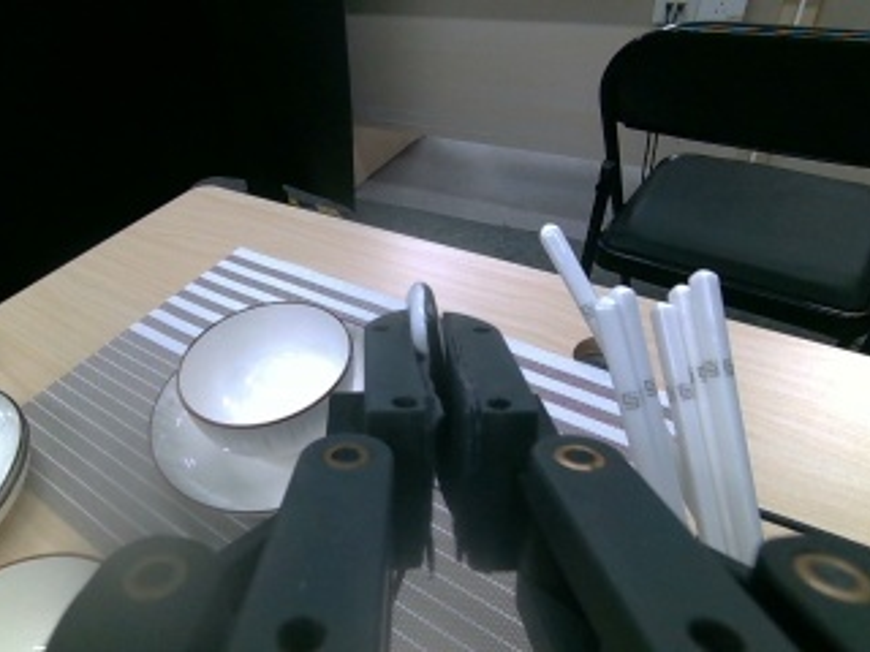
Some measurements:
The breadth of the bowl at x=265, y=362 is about 105 millimeters.
